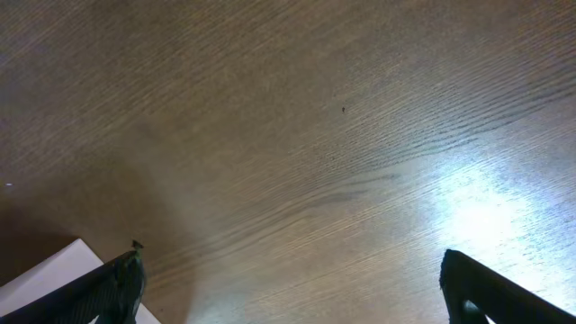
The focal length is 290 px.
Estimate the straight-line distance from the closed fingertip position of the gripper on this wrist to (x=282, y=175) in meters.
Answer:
0.200

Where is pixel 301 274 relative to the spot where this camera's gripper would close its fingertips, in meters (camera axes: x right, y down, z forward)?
(0.019, 0.095, 0.237)

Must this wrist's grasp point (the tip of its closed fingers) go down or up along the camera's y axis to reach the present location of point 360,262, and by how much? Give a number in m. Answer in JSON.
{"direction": "down", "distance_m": 0.077}

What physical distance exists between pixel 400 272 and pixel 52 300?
0.329 meters

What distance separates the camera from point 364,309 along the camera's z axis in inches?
13.48

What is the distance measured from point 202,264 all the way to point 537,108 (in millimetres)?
370

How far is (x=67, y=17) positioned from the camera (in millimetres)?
257

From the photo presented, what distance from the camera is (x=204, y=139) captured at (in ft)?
0.939

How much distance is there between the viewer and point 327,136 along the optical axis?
27.8 cm

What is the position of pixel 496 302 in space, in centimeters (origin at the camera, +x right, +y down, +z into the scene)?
(5.1, 3.4, 7.0)

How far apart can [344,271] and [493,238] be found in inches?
6.29

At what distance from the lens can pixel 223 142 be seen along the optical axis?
0.286 metres

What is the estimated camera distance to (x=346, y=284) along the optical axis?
33.3 cm

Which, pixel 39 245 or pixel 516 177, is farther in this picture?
pixel 39 245

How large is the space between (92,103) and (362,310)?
0.369 m

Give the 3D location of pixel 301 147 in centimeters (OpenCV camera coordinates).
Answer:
(1.5, -1.3, 28.3)

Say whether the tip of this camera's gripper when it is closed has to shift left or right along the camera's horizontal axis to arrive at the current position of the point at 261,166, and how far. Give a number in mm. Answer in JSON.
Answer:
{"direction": "left", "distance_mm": 24}

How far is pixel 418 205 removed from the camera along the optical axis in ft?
0.970

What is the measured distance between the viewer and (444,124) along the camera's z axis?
268 millimetres

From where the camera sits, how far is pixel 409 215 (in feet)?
0.984

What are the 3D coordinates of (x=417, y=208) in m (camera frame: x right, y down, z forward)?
(0.134, 0.048, 0.297)

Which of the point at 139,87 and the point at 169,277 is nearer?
the point at 139,87

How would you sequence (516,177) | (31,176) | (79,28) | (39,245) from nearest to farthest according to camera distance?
(79,28) → (516,177) → (31,176) → (39,245)

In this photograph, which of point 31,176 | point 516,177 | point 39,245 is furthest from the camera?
point 39,245

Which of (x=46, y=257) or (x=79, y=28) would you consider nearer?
(x=79, y=28)

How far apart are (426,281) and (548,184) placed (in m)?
0.155

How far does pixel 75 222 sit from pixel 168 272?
0.119 meters
